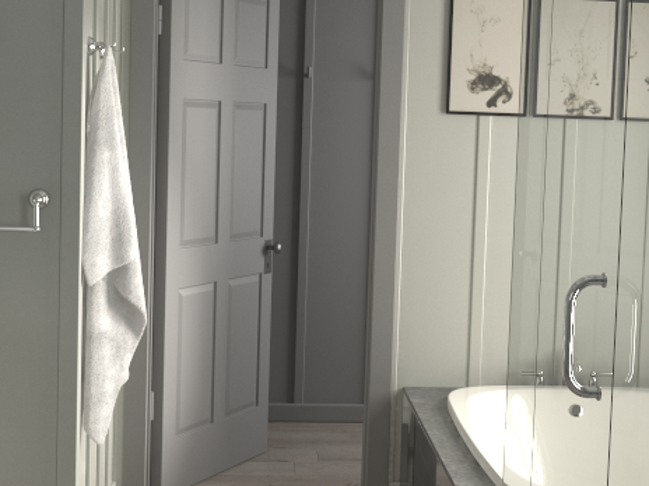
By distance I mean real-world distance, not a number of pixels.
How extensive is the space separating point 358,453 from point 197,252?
1.28 meters

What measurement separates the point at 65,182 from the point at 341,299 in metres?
2.62

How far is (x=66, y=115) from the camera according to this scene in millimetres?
3567

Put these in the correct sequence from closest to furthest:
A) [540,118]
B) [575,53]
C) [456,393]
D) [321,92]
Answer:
[575,53] < [540,118] < [456,393] < [321,92]

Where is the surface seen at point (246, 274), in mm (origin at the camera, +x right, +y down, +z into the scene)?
(-325, 132, 5234)

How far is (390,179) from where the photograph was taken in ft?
15.2

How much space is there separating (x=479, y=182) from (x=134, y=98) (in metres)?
1.32

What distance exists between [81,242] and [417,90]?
156 centimetres

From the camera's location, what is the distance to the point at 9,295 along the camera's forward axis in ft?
11.9

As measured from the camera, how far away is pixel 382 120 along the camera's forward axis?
4620mm

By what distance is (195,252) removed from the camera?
4865mm

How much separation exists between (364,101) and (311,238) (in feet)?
2.33

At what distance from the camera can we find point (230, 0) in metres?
4.95

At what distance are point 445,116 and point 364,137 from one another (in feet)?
4.35

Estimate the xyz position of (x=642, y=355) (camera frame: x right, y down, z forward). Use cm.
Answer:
(51, 18, 198)

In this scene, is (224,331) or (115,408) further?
(224,331)

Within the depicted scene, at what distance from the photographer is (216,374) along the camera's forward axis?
5074 millimetres

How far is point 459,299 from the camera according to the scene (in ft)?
15.5

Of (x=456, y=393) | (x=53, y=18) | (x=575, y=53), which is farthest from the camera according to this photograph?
(x=456, y=393)

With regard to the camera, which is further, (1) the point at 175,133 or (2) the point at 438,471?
(1) the point at 175,133

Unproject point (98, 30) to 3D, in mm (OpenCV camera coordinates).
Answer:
(-693, -658, 3838)

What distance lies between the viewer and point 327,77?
5.92 meters

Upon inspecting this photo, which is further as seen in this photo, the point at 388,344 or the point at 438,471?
the point at 388,344
